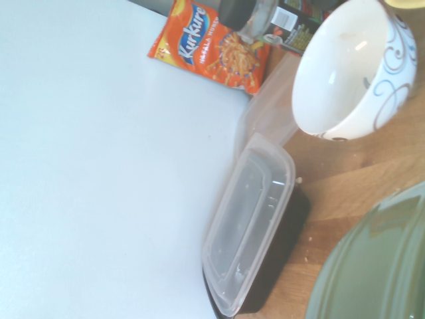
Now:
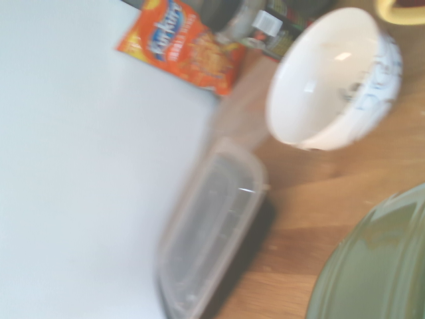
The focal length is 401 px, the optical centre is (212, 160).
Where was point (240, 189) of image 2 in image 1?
[273, 183]
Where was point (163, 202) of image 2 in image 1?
[202, 199]
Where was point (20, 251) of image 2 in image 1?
[73, 246]
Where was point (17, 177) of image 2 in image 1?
[68, 179]
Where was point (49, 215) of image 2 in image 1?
[97, 213]
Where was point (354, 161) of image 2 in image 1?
[382, 149]
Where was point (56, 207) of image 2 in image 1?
[103, 205]
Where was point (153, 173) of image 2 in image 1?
[192, 172]
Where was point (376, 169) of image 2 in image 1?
[402, 155]
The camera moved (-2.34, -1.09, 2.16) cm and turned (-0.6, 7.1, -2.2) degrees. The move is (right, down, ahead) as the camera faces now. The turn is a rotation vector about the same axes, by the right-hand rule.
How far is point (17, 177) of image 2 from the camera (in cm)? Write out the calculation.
Same point in image 1: (68, 179)
Lens distortion: small
With the camera's turn undone = (68, 179) rotated by (0.6, -7.1, 2.2) degrees = (8, 169)
Shift in x = 8 - 17 = -9 px, too small to triangulate
Estimated depth ≈ 54.4 cm
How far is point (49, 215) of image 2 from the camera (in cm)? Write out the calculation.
Same point in image 1: (97, 213)
Lens distortion: small
With the camera's turn undone = (97, 213) rotated by (0.6, -7.1, 2.2) degrees = (39, 205)
Shift in x = 39 - 49 = -10 px
Pixels from centre = 39 - 212 = -173 px
Depth = (focal length · move right - pixels from centre · move ahead) / shift = (401 · (-2.34) - (-173) · 2.16) / (-10) = (-938.34 - (-373.68)) / (-10) = -564.66 / (-10) = 56.5 cm
